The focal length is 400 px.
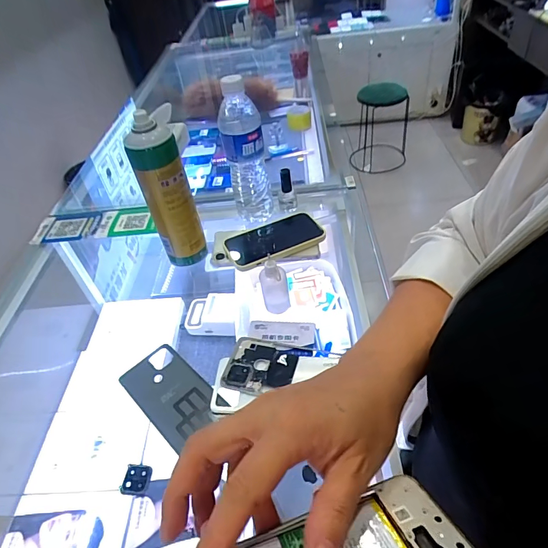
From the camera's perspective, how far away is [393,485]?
0.693 feet

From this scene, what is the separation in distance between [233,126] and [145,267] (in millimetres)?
535

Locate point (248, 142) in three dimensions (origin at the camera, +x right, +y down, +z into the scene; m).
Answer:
(-0.037, -0.192, 0.580)

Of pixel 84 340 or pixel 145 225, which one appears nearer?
pixel 145 225

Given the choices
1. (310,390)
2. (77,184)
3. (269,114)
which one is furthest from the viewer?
(77,184)

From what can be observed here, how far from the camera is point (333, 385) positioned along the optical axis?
21.8 cm

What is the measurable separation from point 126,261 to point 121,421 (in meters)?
2.048

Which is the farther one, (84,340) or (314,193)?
(84,340)

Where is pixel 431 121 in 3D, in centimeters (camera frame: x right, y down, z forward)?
(102.4, -99.0, 258.7)

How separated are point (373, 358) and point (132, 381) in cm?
33.8

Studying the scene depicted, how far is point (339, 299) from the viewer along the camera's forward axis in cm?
77.3

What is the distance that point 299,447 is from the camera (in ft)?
0.621

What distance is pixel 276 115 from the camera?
5.054 feet

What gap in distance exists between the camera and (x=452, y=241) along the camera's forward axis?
34.0 centimetres

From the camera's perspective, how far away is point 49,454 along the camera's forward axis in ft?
2.176

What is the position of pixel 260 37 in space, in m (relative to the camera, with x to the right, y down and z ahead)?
(-0.050, -0.852, 1.434)

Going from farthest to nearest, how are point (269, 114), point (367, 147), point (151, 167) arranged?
point (367, 147)
point (269, 114)
point (151, 167)

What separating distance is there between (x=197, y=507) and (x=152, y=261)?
2.840 ft

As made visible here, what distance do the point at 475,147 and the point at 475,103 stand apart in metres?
0.258

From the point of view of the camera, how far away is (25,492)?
62.2cm

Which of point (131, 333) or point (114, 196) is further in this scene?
point (114, 196)

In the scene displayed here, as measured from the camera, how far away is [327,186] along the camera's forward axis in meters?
0.732

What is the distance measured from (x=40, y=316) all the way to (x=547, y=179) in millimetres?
931
